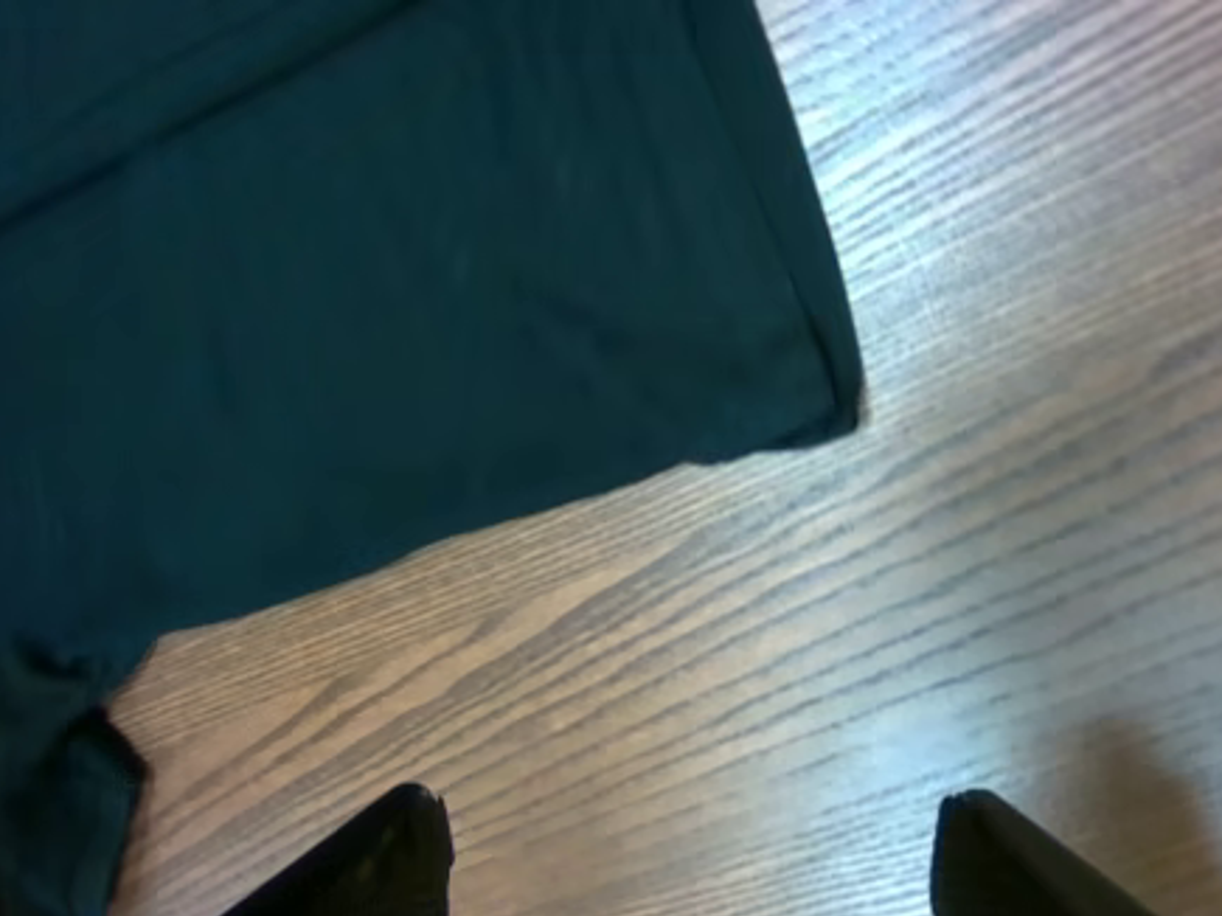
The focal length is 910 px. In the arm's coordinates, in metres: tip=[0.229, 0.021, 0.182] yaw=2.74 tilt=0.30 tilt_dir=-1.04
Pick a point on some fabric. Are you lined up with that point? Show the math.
Fabric: pixel (293, 282)
Going straight down, the gripper lands at: (846, 463)
Offset right in the image ~ -0.189 m
Offset up in the image ~ 0.053 m
Image right, in the arm's axes = (cos(yaw), sin(yaw)) = (cos(2.74), sin(2.74)) = (-0.920, 0.391)
Image up, in the arm's axes = (-sin(yaw), cos(yaw)) = (-0.391, -0.920)
Move = offset right * image right + offset up * image up = -0.189 * (-0.920, 0.391) + 0.053 * (-0.391, -0.920) = (0.153, -0.123) m
Target = tip + move = (0.229, 0.021) + (0.153, -0.123) = (0.382, -0.102) m
Distance to move = sqrt(0.153**2 + (-0.123)**2) = 0.196 m
Lined up (within 0.02 m)? 0.196 >= 0.02, so no
